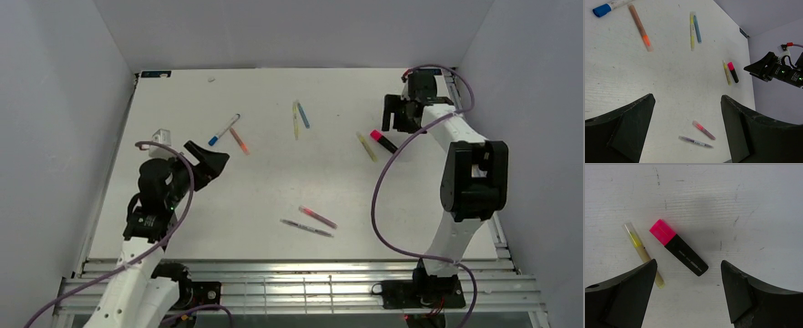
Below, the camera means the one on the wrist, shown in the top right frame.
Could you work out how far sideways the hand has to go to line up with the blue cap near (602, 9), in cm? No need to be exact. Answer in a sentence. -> Centering the tool tip on the blue cap near (602, 9) calls for a sideways translation of 17 cm to the left.
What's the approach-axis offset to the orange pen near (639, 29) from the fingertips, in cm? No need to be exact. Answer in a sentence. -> Counting only the direction the gripper points, the orange pen near (639, 29) is ahead of the jaw tips by 22 cm.
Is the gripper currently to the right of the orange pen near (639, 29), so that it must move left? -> yes
